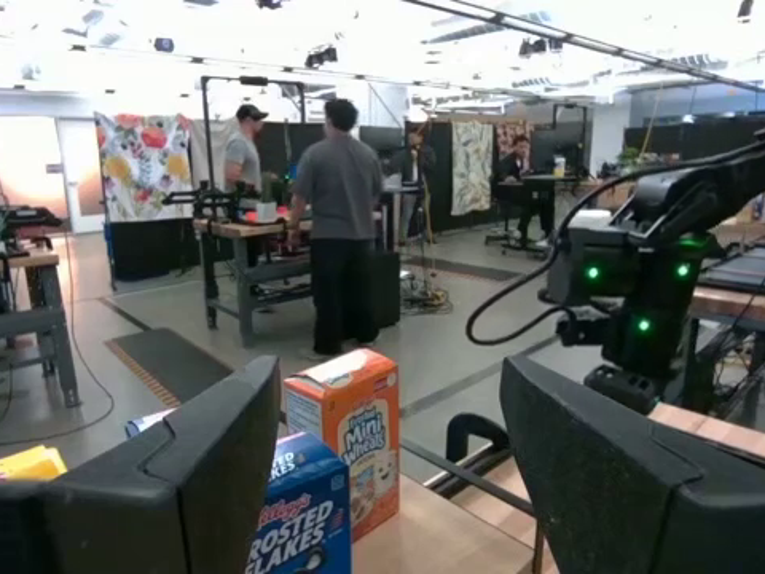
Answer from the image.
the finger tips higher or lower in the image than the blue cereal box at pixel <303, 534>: higher
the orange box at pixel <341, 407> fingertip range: 235 millimeters
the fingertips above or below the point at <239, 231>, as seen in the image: below
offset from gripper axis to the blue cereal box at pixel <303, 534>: left 33 millimeters / down 136 millimeters
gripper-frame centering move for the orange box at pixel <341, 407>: left 17 millimeters / down 131 millimeters
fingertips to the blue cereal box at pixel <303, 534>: 168 millimeters
